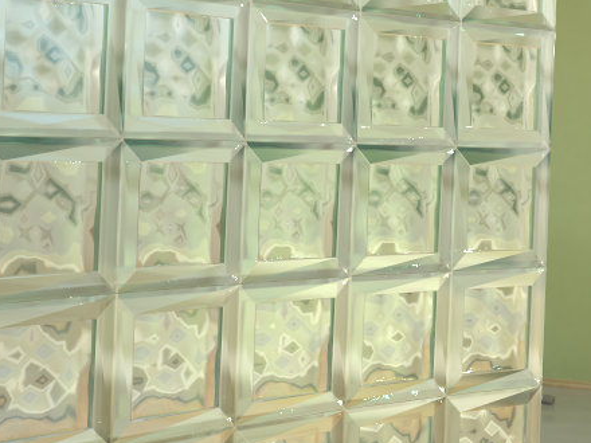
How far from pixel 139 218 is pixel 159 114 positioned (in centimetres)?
14

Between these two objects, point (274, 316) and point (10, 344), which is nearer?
point (10, 344)

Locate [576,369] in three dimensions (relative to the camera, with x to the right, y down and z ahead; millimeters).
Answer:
(2018, 1065, 8520)

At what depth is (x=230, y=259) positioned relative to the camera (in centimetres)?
168

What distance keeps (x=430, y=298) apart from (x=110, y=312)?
0.56 metres

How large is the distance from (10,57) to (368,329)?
70 cm

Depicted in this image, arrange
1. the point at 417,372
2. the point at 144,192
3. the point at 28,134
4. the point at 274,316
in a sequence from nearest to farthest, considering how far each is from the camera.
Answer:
1. the point at 28,134
2. the point at 144,192
3. the point at 274,316
4. the point at 417,372

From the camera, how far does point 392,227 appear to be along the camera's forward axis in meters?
1.84

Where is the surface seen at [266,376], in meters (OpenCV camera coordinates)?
(-0.04, 0.22, 1.74)

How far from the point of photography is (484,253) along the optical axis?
76.2 inches

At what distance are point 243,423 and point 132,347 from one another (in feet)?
0.73

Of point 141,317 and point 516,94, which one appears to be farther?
point 516,94

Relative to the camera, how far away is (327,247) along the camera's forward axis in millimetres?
1780

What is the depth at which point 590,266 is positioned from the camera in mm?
8438

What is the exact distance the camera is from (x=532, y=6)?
1946 millimetres

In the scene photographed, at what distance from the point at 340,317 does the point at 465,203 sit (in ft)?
0.95

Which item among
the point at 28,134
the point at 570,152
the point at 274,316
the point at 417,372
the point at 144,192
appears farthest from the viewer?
the point at 570,152

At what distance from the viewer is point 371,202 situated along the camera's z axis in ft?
5.96

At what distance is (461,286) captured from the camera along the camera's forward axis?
1.92 meters

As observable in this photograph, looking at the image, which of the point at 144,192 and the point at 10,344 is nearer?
the point at 10,344

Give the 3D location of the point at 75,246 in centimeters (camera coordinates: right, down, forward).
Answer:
(-27, 3, 153)

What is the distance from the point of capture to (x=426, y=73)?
1853 millimetres

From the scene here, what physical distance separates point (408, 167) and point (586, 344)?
6.97 metres
